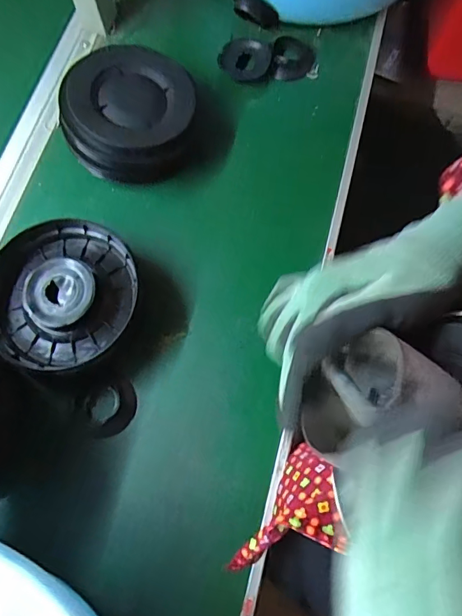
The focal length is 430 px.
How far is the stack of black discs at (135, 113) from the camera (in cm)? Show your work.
Endpoints: (126, 45), (126, 184)
Actual span ≈ 14.9 cm
Span in pixels = 184 − 45 = 139 px
Depth = focal length × actual span ÷ span in pixels = 430 × 14.9 ÷ 139 = 46.1 cm
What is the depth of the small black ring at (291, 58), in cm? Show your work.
Endpoints: (290, 36), (290, 82)
Actual span ≈ 5.6 cm
Span in pixels = 82 − 36 = 46 px
Depth = focal length × actual span ÷ span in pixels = 430 × 5.6 ÷ 46 = 52.3 cm
